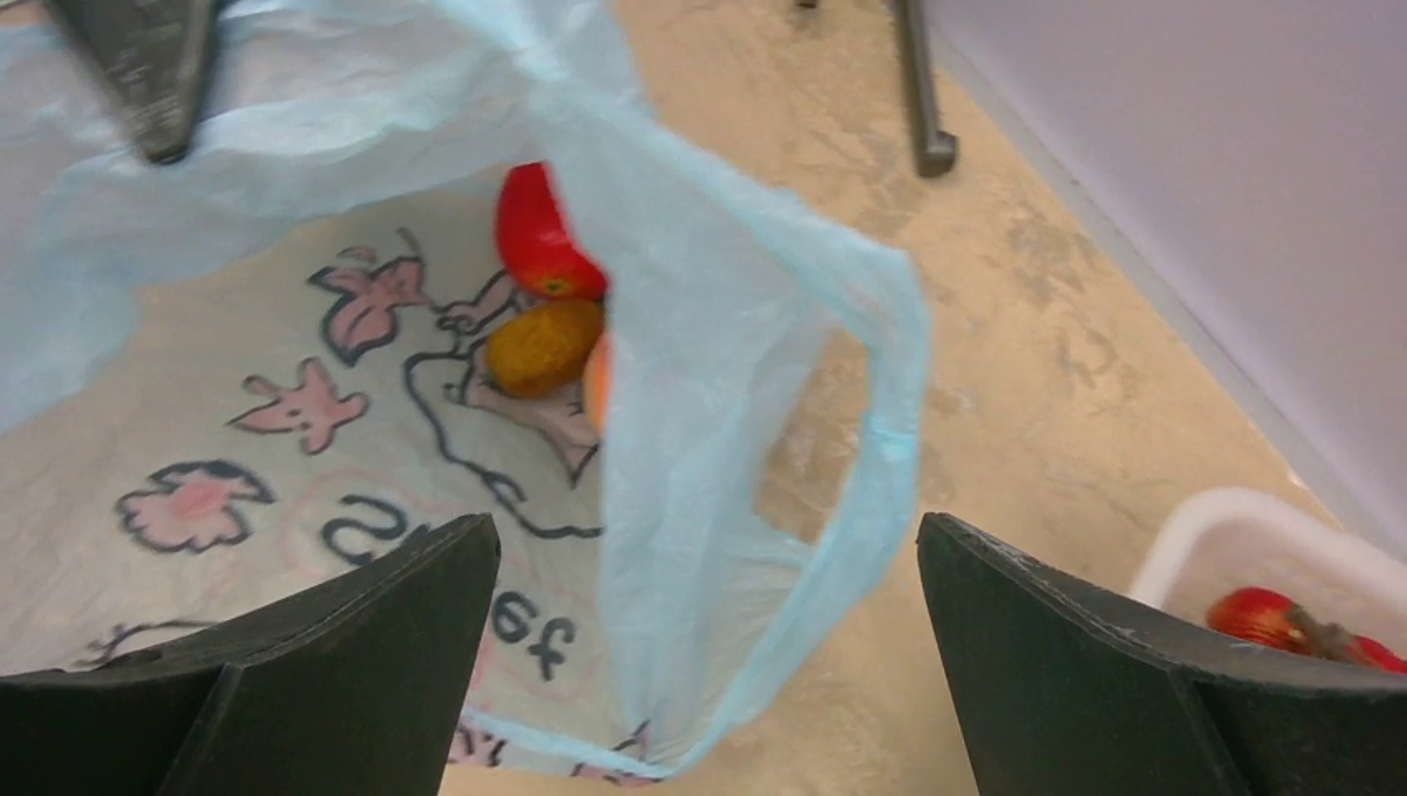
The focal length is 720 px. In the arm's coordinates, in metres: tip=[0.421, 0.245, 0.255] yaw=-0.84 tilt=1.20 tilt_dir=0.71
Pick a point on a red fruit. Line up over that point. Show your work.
Red fruit: pixel (540, 232)
Where the gripper would land: (694, 601)
Gap right in the picture ~ -0.077 m
Gap up in the picture ~ 0.185 m
Picture right, in the arm's axes = (cos(yaw), sin(yaw)) = (cos(-0.84), sin(-0.84)) = (0.667, -0.745)
Picture up, in the arm's axes = (-sin(yaw), cos(yaw)) = (0.745, 0.667)
Move = gap right * picture right + gap up * picture up = -0.077 * (0.667, -0.745) + 0.185 * (0.745, 0.667) = (0.086, 0.181) m
New position = tip + move = (0.421, 0.245) + (0.086, 0.181) = (0.507, 0.426) m
Length of the move = sqrt(0.086**2 + 0.181**2) = 0.200 m
Already lined up (within 0.02 m)? 0.200 >= 0.02, so no
